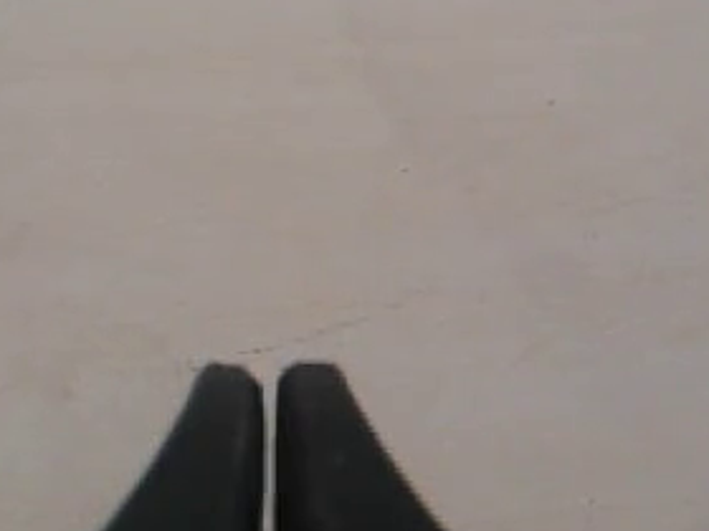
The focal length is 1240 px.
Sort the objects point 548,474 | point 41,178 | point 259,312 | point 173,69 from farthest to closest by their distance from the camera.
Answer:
point 173,69 → point 41,178 → point 259,312 → point 548,474

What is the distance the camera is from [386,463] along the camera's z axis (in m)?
0.097

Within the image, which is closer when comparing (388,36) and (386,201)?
(386,201)

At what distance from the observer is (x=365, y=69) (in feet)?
1.497

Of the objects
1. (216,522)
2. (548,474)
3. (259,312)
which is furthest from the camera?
(259,312)

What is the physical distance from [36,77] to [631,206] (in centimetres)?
21.2

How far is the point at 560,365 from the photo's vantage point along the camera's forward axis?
1.149ft

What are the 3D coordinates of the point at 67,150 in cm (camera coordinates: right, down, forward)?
(-9.6, -3.8, 41.0)

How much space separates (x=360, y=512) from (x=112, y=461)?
23.5cm

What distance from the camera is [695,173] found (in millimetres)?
420

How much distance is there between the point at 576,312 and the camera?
1.203 feet

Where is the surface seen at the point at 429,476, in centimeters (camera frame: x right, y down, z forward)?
(1.8, 5.2, 31.9)

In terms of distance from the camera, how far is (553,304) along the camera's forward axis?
1.207 ft

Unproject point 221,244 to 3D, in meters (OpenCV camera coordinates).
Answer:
(-0.040, -0.006, 0.378)

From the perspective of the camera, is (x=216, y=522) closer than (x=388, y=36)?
Yes

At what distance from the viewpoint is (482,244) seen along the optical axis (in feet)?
1.266

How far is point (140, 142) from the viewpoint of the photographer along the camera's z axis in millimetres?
415

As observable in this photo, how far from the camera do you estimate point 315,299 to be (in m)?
0.363

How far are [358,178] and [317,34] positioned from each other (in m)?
0.092

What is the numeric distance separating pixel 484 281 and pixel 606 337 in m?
0.038

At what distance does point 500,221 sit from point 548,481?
10.0cm

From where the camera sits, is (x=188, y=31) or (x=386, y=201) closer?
(x=386, y=201)

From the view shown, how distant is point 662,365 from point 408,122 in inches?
5.05
